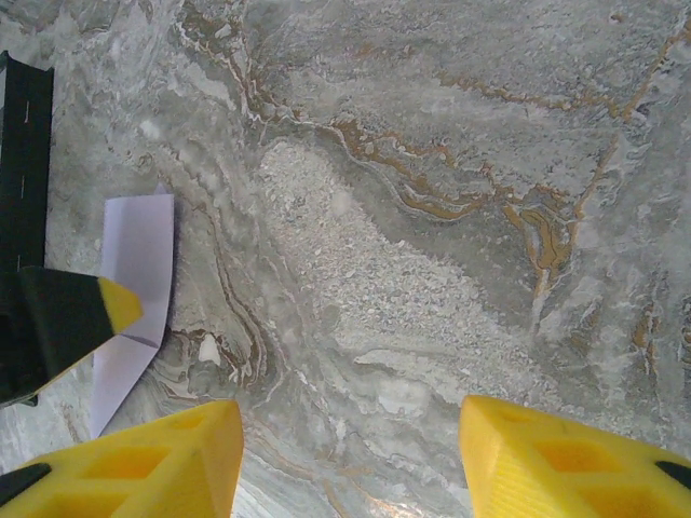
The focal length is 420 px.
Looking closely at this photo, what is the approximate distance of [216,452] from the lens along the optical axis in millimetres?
78

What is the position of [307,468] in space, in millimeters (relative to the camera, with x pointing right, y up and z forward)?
(-19, -102, 204)

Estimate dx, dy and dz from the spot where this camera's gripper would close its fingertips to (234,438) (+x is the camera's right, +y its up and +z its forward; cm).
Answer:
(-2.5, -0.3, -0.4)

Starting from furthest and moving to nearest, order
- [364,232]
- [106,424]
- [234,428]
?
[106,424] > [364,232] > [234,428]

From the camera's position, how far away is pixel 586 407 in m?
0.136

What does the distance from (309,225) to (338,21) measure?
105 millimetres

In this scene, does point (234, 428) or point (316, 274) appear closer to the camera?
point (234, 428)

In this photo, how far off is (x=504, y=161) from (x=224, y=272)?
0.170 metres

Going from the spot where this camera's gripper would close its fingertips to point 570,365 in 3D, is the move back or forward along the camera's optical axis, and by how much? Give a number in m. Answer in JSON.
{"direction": "forward", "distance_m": 0.047}

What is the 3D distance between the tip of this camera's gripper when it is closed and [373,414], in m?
0.098

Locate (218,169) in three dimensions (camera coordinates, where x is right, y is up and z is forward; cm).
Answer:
(-8.0, 5.6, 26.4)

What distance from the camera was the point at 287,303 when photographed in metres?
0.220

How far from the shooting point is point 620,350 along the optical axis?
0.132 meters

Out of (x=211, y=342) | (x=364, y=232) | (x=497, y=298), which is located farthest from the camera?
(x=211, y=342)

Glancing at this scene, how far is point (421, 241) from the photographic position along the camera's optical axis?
0.177m

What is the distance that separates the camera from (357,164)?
0.199 meters

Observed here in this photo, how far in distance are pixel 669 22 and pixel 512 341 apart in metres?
0.114

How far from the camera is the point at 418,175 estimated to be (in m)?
0.179

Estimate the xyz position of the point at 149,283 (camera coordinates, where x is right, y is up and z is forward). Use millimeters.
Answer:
(-143, -17, 303)

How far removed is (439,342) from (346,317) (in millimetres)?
48

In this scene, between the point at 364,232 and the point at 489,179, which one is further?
the point at 364,232

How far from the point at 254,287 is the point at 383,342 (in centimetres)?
8.8

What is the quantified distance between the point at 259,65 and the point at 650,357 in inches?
9.34

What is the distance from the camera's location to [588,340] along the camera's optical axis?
137 millimetres

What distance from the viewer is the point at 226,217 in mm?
256

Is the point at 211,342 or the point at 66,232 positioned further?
the point at 66,232

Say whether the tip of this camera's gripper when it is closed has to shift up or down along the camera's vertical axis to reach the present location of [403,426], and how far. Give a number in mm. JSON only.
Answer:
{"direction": "down", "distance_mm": 34}
